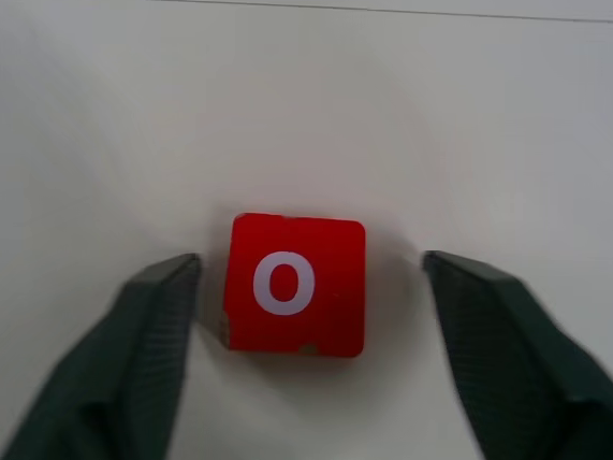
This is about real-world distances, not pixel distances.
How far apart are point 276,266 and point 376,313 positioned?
0.031 m

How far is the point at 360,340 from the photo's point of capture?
9.7 cm

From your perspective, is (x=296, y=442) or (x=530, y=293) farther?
(x=296, y=442)

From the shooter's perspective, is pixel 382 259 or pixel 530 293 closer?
pixel 530 293

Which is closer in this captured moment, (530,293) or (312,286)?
(530,293)

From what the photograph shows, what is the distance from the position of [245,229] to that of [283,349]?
0.030 metres

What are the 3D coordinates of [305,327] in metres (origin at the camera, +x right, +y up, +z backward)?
(0.000, -0.022, -0.097)

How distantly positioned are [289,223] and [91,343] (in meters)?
0.053

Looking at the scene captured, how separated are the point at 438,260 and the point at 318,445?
2.04 inches

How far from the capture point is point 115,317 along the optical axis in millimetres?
67

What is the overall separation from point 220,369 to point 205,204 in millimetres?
44

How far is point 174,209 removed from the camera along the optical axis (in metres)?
0.115

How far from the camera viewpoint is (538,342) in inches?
2.61

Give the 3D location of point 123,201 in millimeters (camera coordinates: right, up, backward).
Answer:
(-50, 8, -114)

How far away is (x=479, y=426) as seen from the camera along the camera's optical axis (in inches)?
3.02

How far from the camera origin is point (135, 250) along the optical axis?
111 mm

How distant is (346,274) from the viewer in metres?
0.102

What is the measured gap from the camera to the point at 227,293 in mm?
98

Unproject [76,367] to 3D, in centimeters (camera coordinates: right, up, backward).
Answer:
(-3.5, -2.1, -6.3)

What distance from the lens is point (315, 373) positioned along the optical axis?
106mm

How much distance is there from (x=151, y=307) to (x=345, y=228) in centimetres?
5.2
